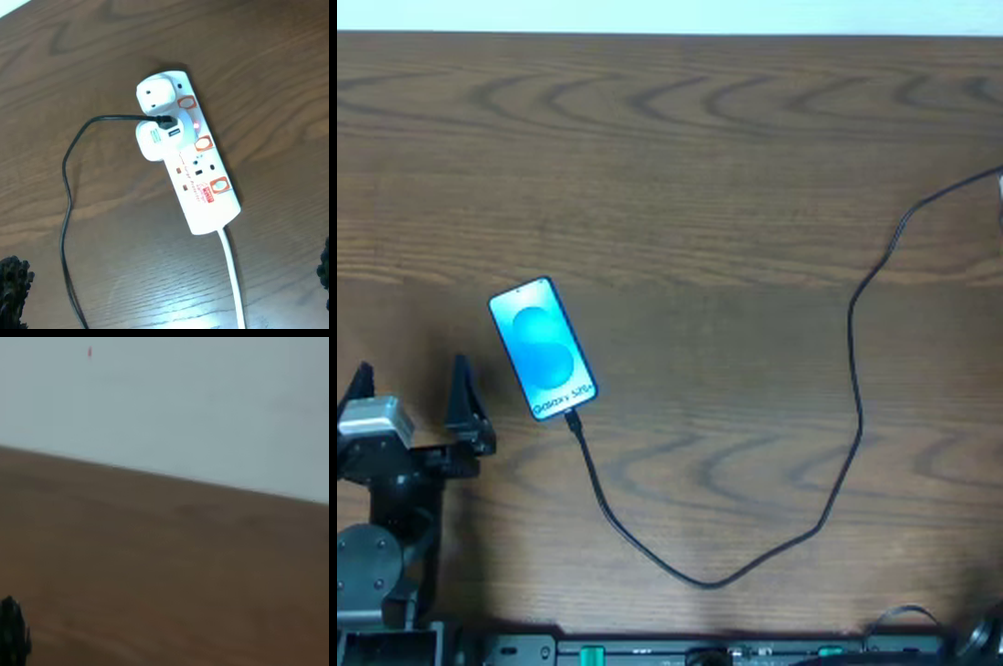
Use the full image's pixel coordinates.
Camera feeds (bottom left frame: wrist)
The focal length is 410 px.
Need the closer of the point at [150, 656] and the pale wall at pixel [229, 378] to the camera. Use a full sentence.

When the point at [150, 656] and the pale wall at pixel [229, 378] are compared by distance to the camera, the closer is the point at [150, 656].

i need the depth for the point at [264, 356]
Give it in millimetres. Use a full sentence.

The distance from the camera to the point at [264, 356] is 543 mm.

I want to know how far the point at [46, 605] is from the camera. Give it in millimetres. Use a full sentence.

Looking through the camera, the point at [46, 605] is about 364 mm away.

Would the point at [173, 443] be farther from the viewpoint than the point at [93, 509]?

Yes

